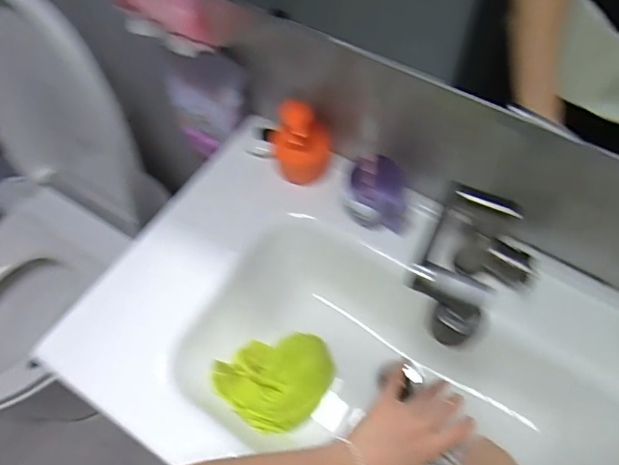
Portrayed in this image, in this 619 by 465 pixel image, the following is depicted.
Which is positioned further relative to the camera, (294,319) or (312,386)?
(294,319)

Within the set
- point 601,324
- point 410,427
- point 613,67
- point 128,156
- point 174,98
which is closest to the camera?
point 410,427

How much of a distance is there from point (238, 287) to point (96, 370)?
0.214 metres

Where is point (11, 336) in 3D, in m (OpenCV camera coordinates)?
(-0.712, 0.247, 1.140)

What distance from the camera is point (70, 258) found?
1203mm

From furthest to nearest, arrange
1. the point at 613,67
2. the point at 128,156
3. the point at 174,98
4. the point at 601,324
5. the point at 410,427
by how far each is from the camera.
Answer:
the point at 128,156, the point at 174,98, the point at 613,67, the point at 601,324, the point at 410,427

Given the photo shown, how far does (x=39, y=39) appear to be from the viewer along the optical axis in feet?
2.612

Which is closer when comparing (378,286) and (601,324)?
(601,324)

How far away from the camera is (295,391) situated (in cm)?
63.7

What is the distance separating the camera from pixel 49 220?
3.857 ft

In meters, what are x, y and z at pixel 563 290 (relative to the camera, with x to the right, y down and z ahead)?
(0.337, 0.077, 0.642)

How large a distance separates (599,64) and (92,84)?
0.804 m

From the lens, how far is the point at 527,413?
645 millimetres

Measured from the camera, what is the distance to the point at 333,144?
70.6 centimetres

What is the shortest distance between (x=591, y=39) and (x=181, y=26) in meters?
0.559

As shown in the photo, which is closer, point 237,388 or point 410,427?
point 410,427

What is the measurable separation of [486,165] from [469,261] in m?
0.134

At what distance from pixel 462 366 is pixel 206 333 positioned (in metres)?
0.374

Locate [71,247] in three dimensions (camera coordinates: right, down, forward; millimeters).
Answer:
(-599, 38, 1204)

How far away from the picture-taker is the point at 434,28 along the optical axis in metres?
0.945

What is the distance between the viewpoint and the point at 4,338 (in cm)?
113.5

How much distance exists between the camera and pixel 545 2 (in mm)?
629

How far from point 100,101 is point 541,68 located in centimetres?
71.8
